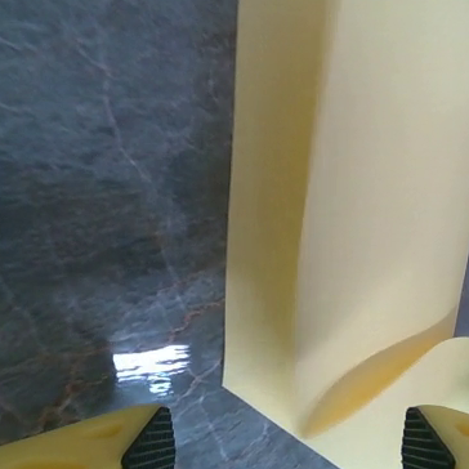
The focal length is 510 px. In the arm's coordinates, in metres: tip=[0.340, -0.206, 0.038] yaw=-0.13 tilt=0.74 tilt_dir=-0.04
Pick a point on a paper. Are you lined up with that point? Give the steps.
Paper: pixel (371, 54)
Spot straight below the gripper: (209, 365)
Offset right in the picture: about 0.045 m
Offset up in the picture: about 0.062 m
Picture right, in the arm's axes = (cos(yaw), sin(yaw)) = (cos(-0.13), sin(-0.13)) = (0.992, -0.130)
Picture up, in the arm's axes = (-sin(yaw), cos(yaw)) = (0.130, 0.992)
Move = offset right * picture right + offset up * picture up = 0.045 * (0.992, -0.130) + 0.062 * (0.130, 0.992) = (0.053, 0.056) m
New position = tip + move = (0.340, -0.206) + (0.053, 0.056) = (0.393, -0.150) m
Distance to move = sqrt(0.053^2 + 0.056^2) = 0.077 m
Lined up (within 0.02 m)? 0.077 >= 0.02, so no
